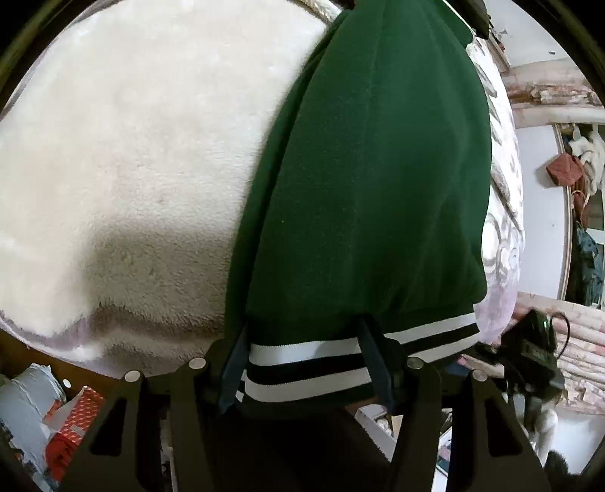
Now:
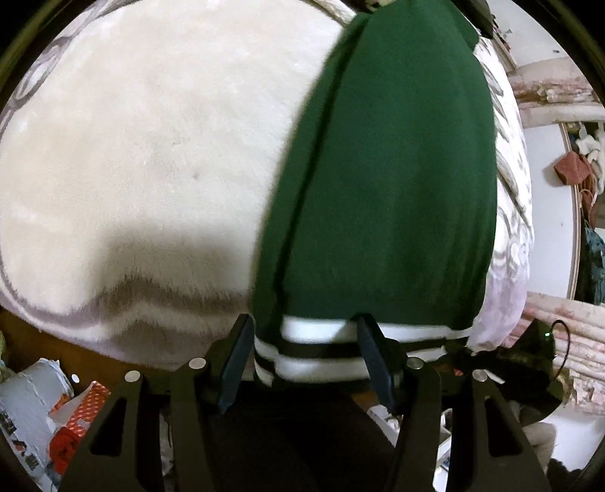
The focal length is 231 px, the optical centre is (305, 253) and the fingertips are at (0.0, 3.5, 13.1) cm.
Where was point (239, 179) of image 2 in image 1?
[206, 202]
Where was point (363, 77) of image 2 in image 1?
[334, 80]
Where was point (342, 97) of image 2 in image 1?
[309, 105]
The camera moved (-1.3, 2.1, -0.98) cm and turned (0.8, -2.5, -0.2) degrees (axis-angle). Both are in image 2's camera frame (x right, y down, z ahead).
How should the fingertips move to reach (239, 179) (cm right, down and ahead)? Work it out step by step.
Match in image 1: (206, 202)
Lens distortion: small
With the camera's turn undone = (206, 202) rotated by (-0.8, 2.5, 0.2) degrees = (218, 206)
Disparity in y = 206 - 179 = 27 px
Pixels from centre = 206 - 253 = -47 px
Depth = (focal length × move down - pixels from centre × move ahead) / disparity = (231 × 2.1 - (-47) × (-0.98)) / 27 = (485.1 - 46.06) / 27 = 439.04 / 27 = 16.3 cm
Right of the camera ≈ -5.0 cm
Down from the camera ≈ -5.6 cm
From the fingertips = (right, down, depth) - fingertips = (-5.0, -5.6, 16.3) - (0.0, 3.5, 13.1) = (-5.0, -9.1, 3.2) cm
Between the fingers? no
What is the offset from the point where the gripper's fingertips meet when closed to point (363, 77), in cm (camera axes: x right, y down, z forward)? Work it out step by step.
Match in image 1: (334, 80)
Lens distortion: too large to triangulate
Estimated depth ≈ 12.4 cm
Right of the camera ≈ 4.1 cm
Down from the camera ≈ -12.4 cm
From the fingertips = (right, down, depth) - fingertips = (4.1, -12.4, 12.4) - (0.0, 3.5, 13.1) = (4.1, -15.9, -0.7) cm
Between the fingers? no
